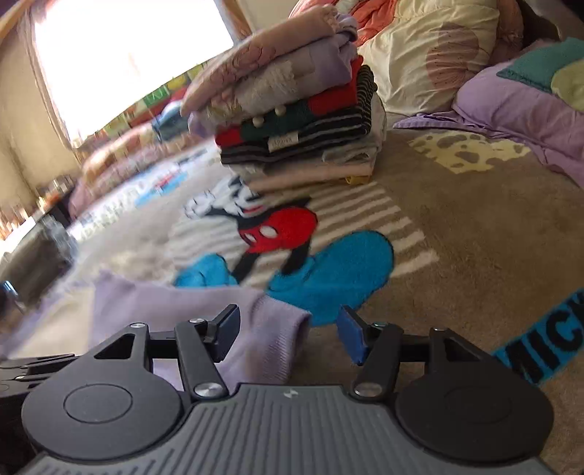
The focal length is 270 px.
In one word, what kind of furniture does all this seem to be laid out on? Bed
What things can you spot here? Gripper, patterned blanket, purple cloth, folded fabric stack, pillows
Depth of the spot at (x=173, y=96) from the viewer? About 136.8 centimetres.
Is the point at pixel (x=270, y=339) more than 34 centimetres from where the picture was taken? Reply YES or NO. NO.
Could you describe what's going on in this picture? A dark gripper reaches in over a brown patterned blanket, with a crumpled purple cloth between and behind its fingers. Further back there is a neat stack of folded fabrics, with pillows and more bedding beside it. Bright light comes in from a window at the upper left.
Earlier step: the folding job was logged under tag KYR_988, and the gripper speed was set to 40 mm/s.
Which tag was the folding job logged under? The folding job was logged under tag KYR_988.
